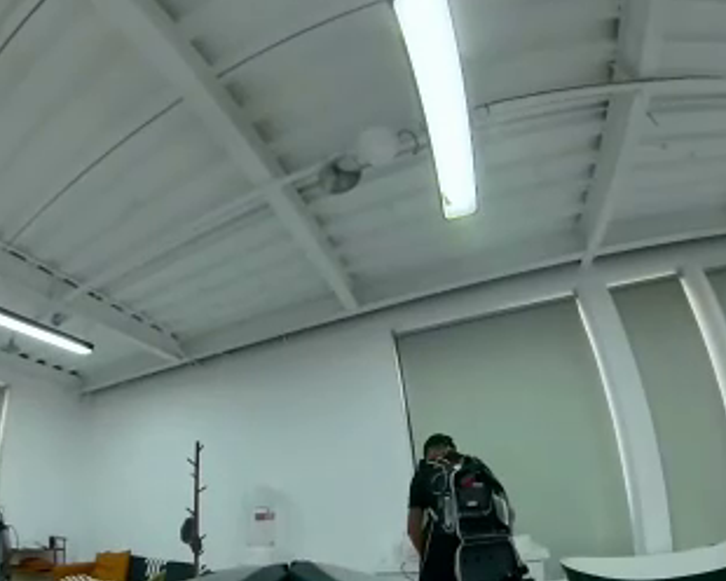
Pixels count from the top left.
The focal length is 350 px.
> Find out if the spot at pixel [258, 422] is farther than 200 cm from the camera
Yes
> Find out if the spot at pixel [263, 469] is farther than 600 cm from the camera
No
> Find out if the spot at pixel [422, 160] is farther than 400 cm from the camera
No
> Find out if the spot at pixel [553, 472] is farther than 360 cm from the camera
No
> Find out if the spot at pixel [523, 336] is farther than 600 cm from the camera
No
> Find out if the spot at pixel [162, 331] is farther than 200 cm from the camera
Yes
